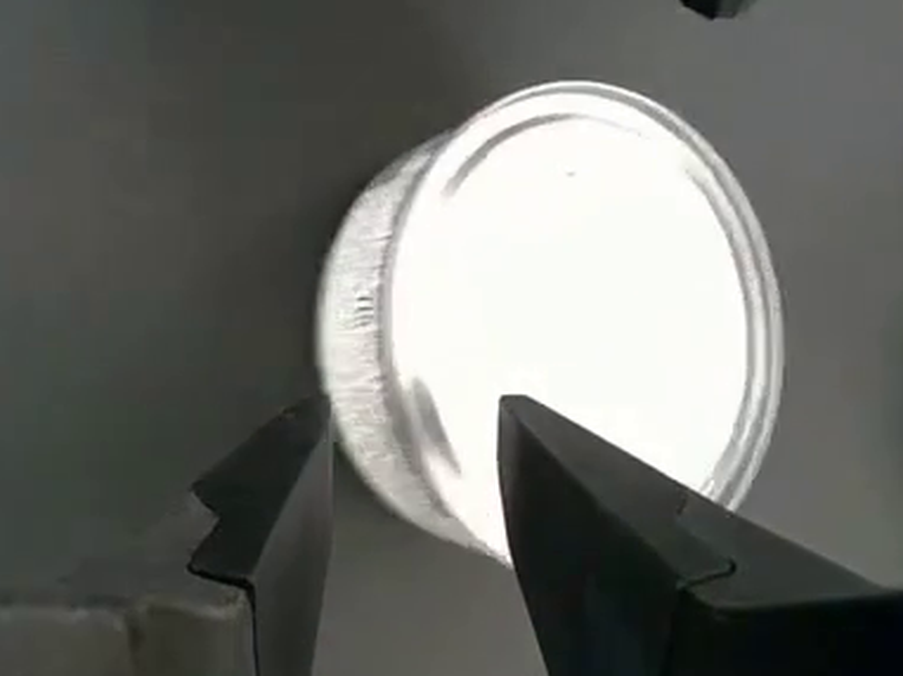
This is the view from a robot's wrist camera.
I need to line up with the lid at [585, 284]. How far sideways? 3.2 centimeters right.
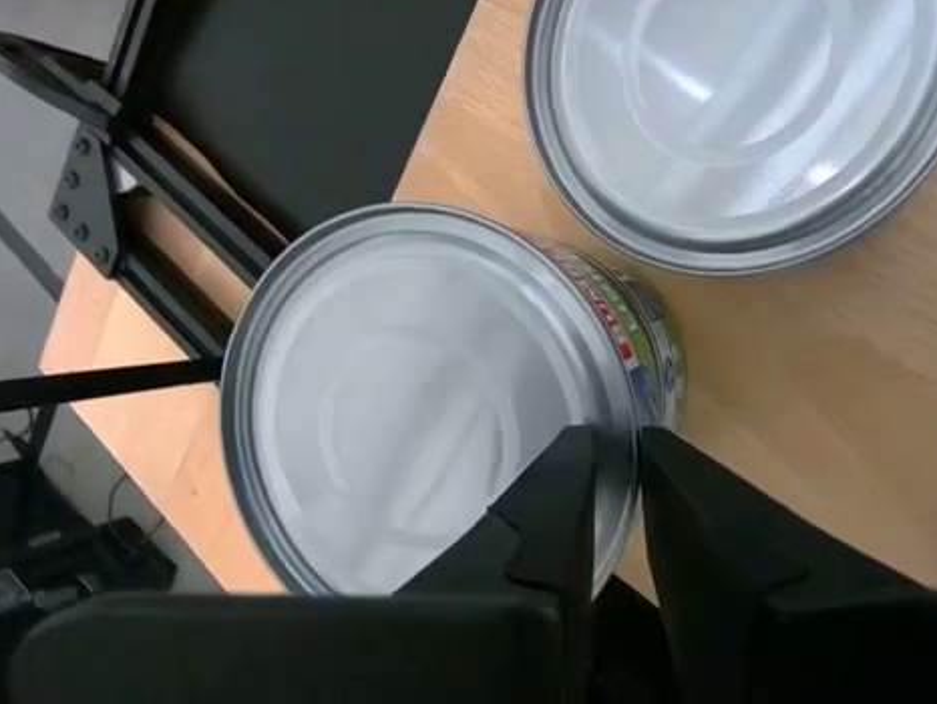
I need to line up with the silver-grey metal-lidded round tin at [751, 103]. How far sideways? 2.8 centimeters right.
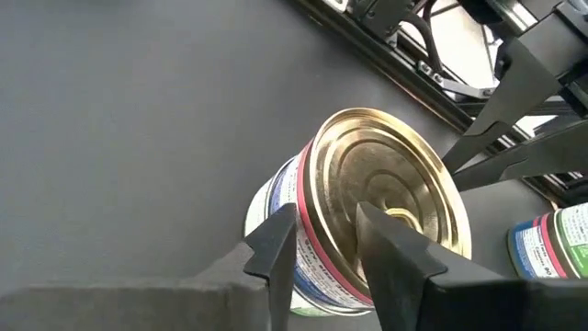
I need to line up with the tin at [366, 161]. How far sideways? 2.1 centimeters right.
